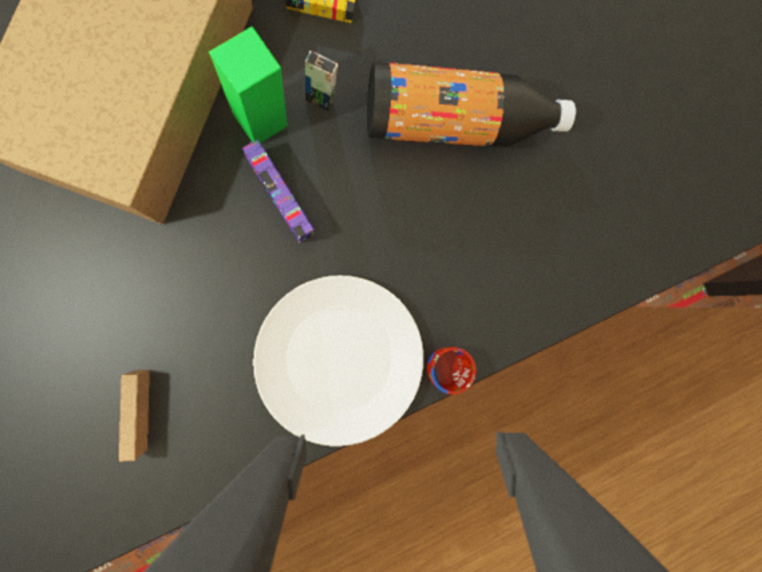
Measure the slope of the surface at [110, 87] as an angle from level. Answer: ~0°
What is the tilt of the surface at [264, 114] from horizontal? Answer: ~90°
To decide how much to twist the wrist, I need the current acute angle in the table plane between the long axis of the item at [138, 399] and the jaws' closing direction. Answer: ~89°
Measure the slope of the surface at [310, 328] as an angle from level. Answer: ~0°
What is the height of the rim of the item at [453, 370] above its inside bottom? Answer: ~0.029 m
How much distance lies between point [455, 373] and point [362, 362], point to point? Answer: ~0.098 m
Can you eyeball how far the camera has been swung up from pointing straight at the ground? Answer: ~8°
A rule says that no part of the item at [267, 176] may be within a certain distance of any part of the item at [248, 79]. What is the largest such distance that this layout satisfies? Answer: ~0.007 m
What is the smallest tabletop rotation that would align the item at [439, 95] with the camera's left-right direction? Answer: ~1°
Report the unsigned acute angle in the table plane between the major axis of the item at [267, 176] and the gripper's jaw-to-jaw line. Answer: ~59°
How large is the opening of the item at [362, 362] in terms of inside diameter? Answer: ~0.160 m
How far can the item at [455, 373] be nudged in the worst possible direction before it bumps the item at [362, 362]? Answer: ~0.006 m
